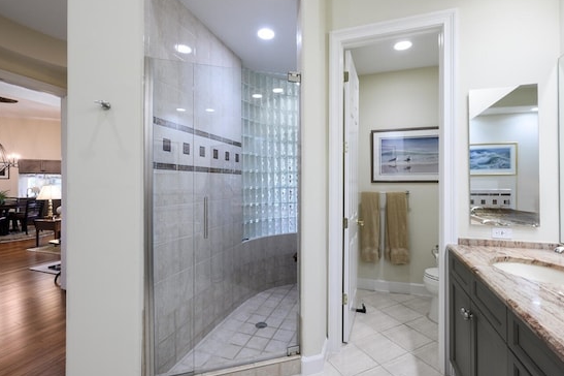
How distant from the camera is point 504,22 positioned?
1.66 metres

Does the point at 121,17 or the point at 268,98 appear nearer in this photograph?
the point at 121,17

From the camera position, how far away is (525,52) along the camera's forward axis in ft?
5.37

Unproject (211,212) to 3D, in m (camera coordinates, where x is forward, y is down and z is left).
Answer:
(2.29, 0.20, 0.58)

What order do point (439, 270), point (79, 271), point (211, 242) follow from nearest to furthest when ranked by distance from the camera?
1. point (79, 271)
2. point (439, 270)
3. point (211, 242)

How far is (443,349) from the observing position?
1.79 meters

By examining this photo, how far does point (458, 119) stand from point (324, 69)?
3.16ft

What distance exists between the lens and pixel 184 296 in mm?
1976

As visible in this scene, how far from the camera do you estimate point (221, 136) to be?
2408 millimetres

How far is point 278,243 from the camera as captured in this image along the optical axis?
2844mm

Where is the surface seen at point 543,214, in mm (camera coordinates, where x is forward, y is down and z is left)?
(1620, 162, -1610)

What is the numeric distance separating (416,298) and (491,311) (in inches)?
84.4

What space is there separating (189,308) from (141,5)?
77.0 inches

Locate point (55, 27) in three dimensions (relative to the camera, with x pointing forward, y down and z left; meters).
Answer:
(2.77, -1.58, 2.24)

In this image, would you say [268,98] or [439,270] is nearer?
[439,270]

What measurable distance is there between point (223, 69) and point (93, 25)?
1017 mm

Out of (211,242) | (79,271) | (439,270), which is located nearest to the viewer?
(79,271)

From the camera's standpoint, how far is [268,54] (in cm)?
286

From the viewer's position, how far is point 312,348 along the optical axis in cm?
184

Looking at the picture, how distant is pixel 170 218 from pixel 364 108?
2.55 m

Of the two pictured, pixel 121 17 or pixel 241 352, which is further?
pixel 241 352

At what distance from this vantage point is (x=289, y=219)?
2538 millimetres

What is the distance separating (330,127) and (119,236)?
1485 mm
